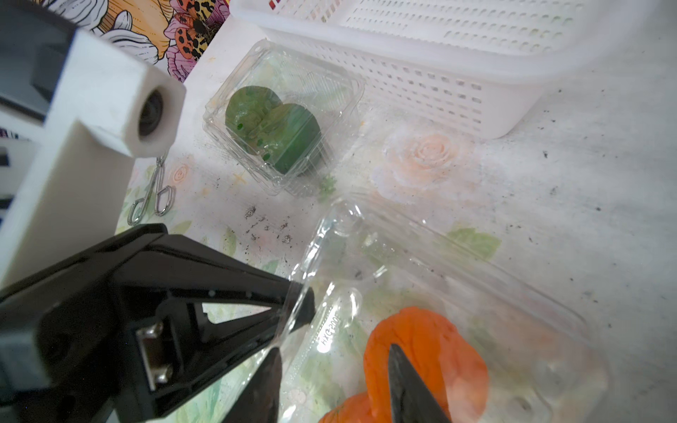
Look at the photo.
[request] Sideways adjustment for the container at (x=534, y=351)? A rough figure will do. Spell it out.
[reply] Thirteen centimetres right
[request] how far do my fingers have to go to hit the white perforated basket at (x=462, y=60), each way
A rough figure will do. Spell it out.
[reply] Seven centimetres right, ten centimetres up and nine centimetres forward
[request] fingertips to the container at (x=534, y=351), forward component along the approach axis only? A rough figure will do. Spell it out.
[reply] Four centimetres
